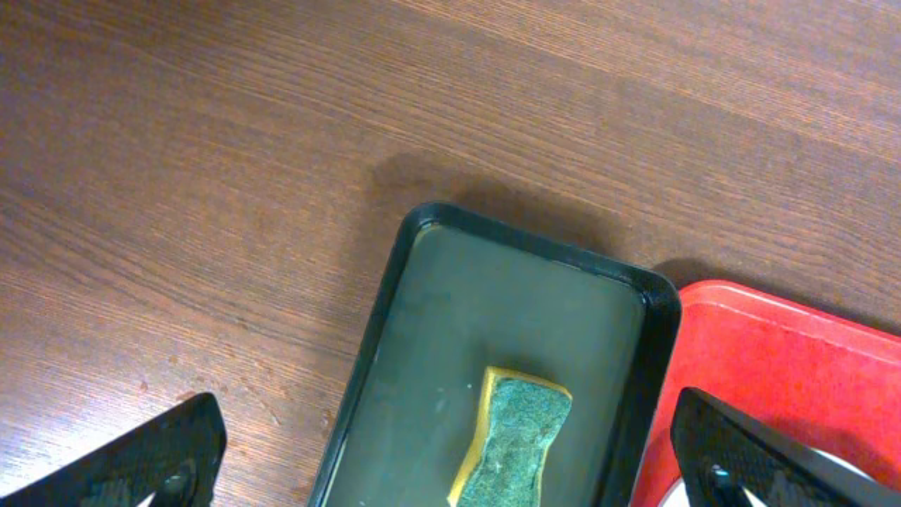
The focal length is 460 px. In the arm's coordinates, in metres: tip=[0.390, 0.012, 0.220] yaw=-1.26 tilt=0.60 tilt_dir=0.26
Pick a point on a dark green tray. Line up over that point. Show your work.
Dark green tray: at (499, 297)
Spot straight below the gripper: (438, 349)
Error right in the picture ≈ 0.042 m
Error up in the picture ≈ 0.037 m
Picture right, in the arm's axes = (cos(yaw), sin(yaw)) = (cos(-1.26), sin(-1.26)) = (0.306, -0.952)
Picture up, in the arm's axes = (-sin(yaw), cos(yaw)) = (0.952, 0.306)
Move = error right · picture right + error up · picture up = 0.042 · (0.306, -0.952) + 0.037 · (0.952, 0.306) = (0.048, -0.029) m
New position = tip + move = (0.390, 0.012) + (0.048, -0.029) = (0.438, -0.017) m
Distance to move = √(0.048² + (-0.029)²) = 0.056 m
Lined up before moving (within 0.02 m)? 0.056 ≥ 0.02, so no
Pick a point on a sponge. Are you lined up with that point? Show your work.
Sponge: at (524, 403)
Spot straight below the gripper: (438, 349)
Error right in the picture ≈ 0.055 m
Error up in the picture ≈ -0.032 m
Picture right, in the arm's axes = (cos(yaw), sin(yaw)) = (cos(-1.26), sin(-1.26)) = (0.306, -0.952)
Picture up, in the arm's axes = (-sin(yaw), cos(yaw)) = (0.952, 0.306)
Move = error right · picture right + error up · picture up = 0.055 · (0.306, -0.952) + (-0.032) · (0.952, 0.306) = (-0.014, -0.062) m
New position = tip + move = (0.390, 0.012) + (-0.014, -0.062) = (0.376, -0.050) m
Distance to move = √((-0.014)² + (-0.062)²) = 0.064 m
Lined up (within 0.02 m)? 0.064 ≥ 0.02, so no
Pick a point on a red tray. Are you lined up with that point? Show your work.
Red tray: at (793, 364)
Spot straight below the gripper: (438, 349)
Error right in the picture ≈ 0.259 m
Error up in the picture ≈ -0.009 m
Picture right, in the arm's axes = (cos(yaw), sin(yaw)) = (cos(-1.26), sin(-1.26)) = (0.306, -0.952)
Picture up, in the arm's axes = (-sin(yaw), cos(yaw)) = (0.952, 0.306)
Move = error right · picture right + error up · picture up = 0.259 · (0.306, -0.952) + (-0.009) · (0.952, 0.306) = (0.071, -0.249) m
New position = tip + move = (0.390, 0.012) + (0.071, -0.249) = (0.461, -0.237) m
Distance to move = √(0.071² + (-0.249)²) = 0.259 m
Lined up (within 0.02 m)? 0.259 ≥ 0.02, so no
